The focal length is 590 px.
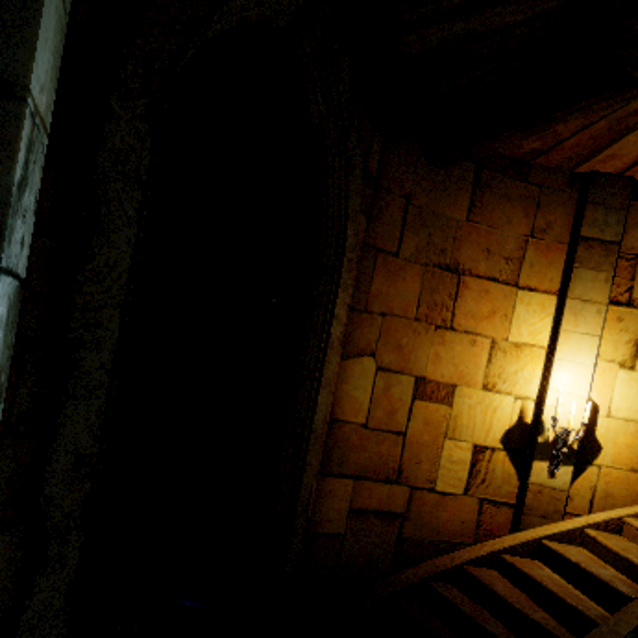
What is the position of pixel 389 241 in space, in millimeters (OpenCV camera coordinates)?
(745, -799, 6752)

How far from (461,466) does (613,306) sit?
262cm

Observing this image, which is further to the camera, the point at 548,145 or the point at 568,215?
the point at 568,215

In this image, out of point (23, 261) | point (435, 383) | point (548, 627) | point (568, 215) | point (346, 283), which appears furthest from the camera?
point (568, 215)

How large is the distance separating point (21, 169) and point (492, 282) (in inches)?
255

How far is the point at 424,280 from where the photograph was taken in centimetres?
700

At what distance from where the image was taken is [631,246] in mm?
7525

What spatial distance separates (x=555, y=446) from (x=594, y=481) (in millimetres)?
679

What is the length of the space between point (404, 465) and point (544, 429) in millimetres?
1739

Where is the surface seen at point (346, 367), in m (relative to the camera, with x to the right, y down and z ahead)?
(0.29, 0.55, 6.44)

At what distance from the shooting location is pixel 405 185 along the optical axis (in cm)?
687

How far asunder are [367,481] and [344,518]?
491 millimetres

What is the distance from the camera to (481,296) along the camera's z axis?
7.29 metres

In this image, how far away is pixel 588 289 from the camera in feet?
24.1

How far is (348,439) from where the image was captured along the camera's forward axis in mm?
6472

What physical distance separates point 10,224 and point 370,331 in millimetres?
5351

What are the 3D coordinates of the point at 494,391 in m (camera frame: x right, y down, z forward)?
(2.09, 0.91, 7.26)

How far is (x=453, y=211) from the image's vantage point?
7.19 metres

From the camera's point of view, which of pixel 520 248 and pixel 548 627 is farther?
pixel 520 248

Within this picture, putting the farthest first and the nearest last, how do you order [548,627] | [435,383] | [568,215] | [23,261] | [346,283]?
[568,215], [435,383], [346,283], [548,627], [23,261]

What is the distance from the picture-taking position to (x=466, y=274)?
7240 mm

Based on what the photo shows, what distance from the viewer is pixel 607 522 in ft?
22.1

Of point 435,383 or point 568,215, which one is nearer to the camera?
point 435,383
